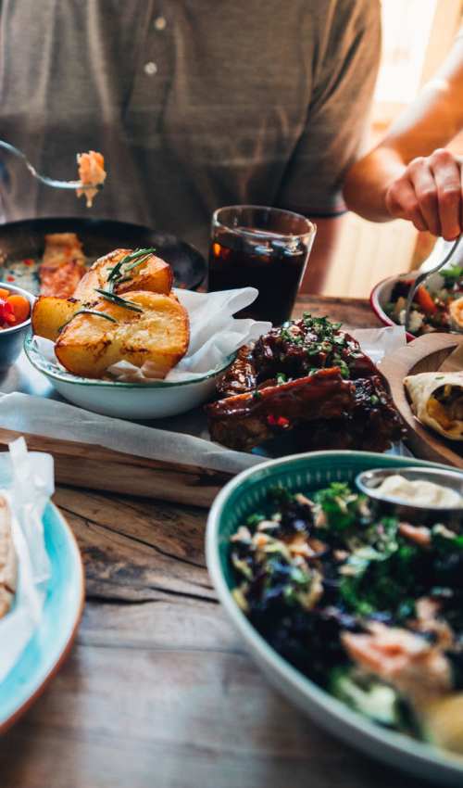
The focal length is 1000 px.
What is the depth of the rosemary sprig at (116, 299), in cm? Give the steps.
Edge pixels: (95, 290), (142, 311)
Physical size ~ 3.2 cm
Size in pixels = sqrt((142 - 95)**2 + (311 - 290)**2) = 51 px
Depth = focal length * physical size / size in pixels = 1000 * 3.2 / 51 = 62.7 cm
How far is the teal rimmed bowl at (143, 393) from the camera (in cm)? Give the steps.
Edge pixels: (25, 347), (231, 364)
Physical size ~ 13.1 cm
Size in pixels = sqrt((231 - 25)**2 + (364 - 347)**2) = 207 px
Depth = focal length * physical size / size in pixels = 1000 * 13.1 / 207 = 63.3 cm
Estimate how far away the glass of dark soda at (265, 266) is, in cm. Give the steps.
Edge pixels: (273, 207), (274, 325)
Physical size ~ 9.1 cm
Size in pixels = sqrt((274 - 273)**2 + (325 - 207)**2) = 118 px
Depth = focal length * physical size / size in pixels = 1000 * 9.1 / 118 = 77.1 cm
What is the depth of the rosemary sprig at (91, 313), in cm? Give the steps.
Edge pixels: (59, 328), (115, 318)
Physical size ~ 3.6 cm
Size in pixels = sqrt((115 - 59)**2 + (328 - 318)**2) = 57 px
Depth = focal length * physical size / size in pixels = 1000 * 3.6 / 57 = 63.2 cm
